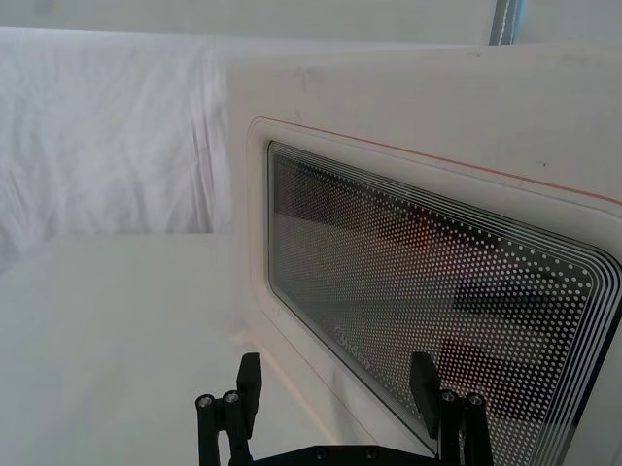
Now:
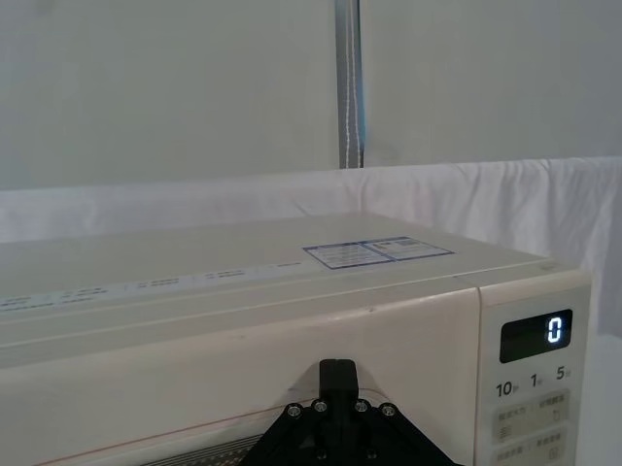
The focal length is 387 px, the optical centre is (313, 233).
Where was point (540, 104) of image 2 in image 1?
out of view
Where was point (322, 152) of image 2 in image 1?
[474, 41]
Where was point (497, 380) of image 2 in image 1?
out of view
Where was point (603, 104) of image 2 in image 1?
out of view
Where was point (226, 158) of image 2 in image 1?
[392, 39]
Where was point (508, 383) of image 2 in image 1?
out of view
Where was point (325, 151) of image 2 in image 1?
[477, 40]
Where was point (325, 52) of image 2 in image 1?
out of view
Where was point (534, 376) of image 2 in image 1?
out of view
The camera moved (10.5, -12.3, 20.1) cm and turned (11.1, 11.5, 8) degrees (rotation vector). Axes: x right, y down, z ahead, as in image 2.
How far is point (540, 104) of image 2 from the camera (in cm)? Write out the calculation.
Same point in image 1: out of view, so can't triangulate
Estimated depth ≈ 90.2 cm
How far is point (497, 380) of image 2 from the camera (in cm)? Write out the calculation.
Same point in image 1: out of view, so can't triangulate
Estimated depth ≈ 20.7 cm
